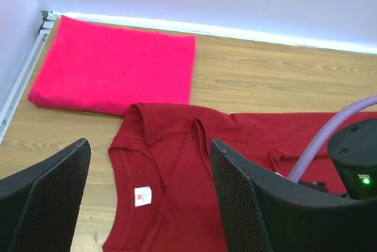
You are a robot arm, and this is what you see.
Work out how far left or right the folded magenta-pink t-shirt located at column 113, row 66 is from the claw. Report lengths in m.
0.079 left
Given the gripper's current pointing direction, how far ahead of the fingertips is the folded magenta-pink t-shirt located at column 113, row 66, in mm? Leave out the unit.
300
